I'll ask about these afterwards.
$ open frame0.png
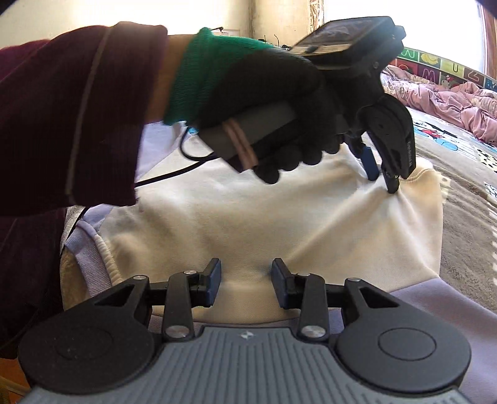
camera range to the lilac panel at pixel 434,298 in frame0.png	11.1 centimeters
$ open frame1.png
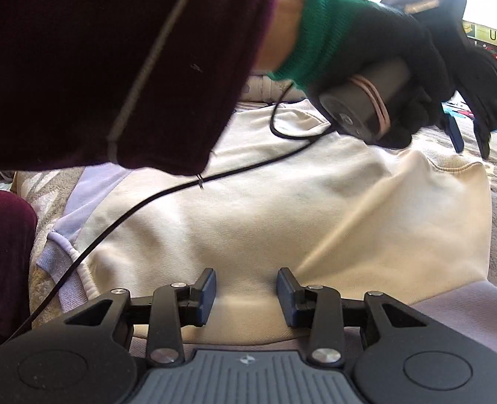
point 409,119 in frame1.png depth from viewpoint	14.2 centimeters
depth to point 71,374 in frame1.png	4.1 centimeters
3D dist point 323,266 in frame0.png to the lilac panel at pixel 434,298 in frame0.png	9.0 centimeters
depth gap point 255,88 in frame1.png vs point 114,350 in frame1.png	55.8 centimeters
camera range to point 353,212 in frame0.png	18.5 centimeters
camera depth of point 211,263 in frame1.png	15.5 centimeters
